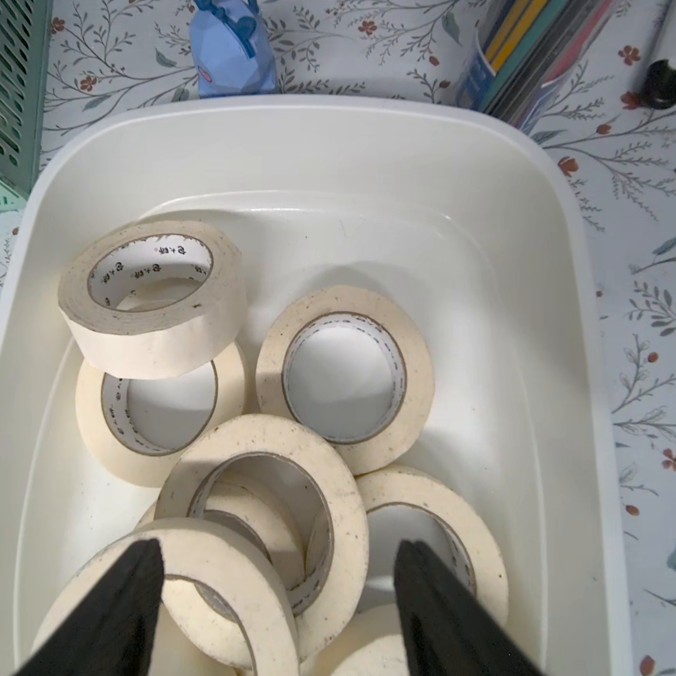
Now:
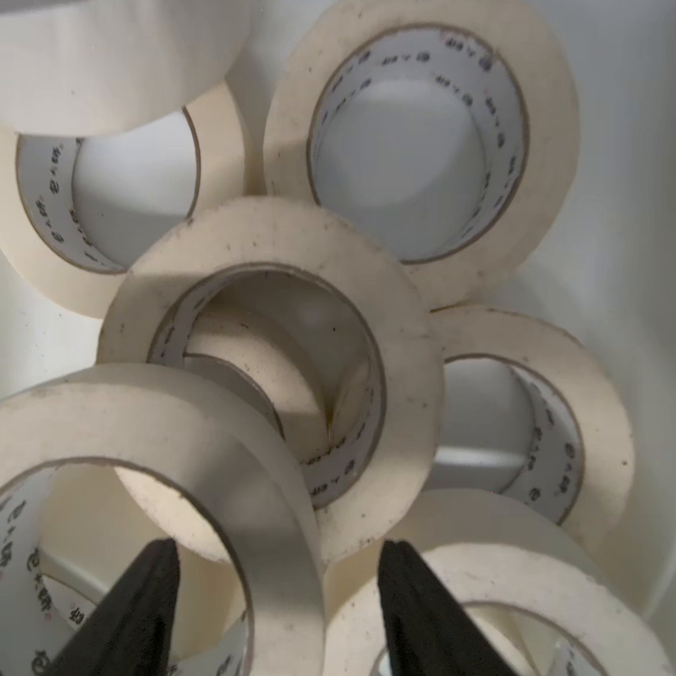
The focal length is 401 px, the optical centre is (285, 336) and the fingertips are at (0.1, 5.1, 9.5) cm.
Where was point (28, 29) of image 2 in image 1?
[139, 340]
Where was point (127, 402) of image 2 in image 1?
[188, 540]
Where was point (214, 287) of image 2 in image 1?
[226, 465]
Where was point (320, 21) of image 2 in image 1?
[286, 310]
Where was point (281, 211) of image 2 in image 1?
[267, 422]
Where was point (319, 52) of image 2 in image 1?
[286, 325]
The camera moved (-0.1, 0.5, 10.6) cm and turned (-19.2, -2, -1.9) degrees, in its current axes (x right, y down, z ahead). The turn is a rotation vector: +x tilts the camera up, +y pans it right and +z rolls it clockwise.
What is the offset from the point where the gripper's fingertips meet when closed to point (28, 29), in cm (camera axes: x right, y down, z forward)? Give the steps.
In image 1: (139, 340)
Lens distortion: small, but non-square pixels can throw off triangulation
Estimated depth ≈ 12.1 cm
Right of the camera ≈ -7.8 cm
Down from the camera ≈ -8.7 cm
Offset = (right, down, depth) − fingertips = (-7.8, -8.7, 12.1) − (0.1, 5.1, 9.5) = (-7.9, -13.8, 2.6) cm
If I closed now, would that point be between the fingertips? no
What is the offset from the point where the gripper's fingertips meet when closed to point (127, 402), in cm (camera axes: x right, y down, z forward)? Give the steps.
In image 1: (188, 540)
Lens distortion: small
Corrected for the turn = (188, 540) rotated by (19.2, 2, 1.9) degrees = (208, 387)
Disparity in x = 208 − 127 = 81 px
Pixels from centre = 208 − 285 = -77 px
Depth = (focal length × move right − pixels from centre × move ahead) / disparity = (401 × (-0.1) − (-77) × 10.6) / 81 = (-40.1 − (-816.2)) / 81 = 776.1 / 81 = 9.6 cm
Right of the camera = (x − centre x) × depth / focal length = (127 − 285) × 9.6 / 401 = -3.8 cm
Down from the camera = (y − centre y) × depth / focal length = (402 − 336) × 9.6 / 401 = 1.6 cm
Offset = (right, down, depth) − fingertips = (-3.8, 1.6, 9.6) − (0.1, 5.1, 9.5) = (-3.9, -3.5, 0.1) cm
If I closed now, would that point be between the fingertips? no
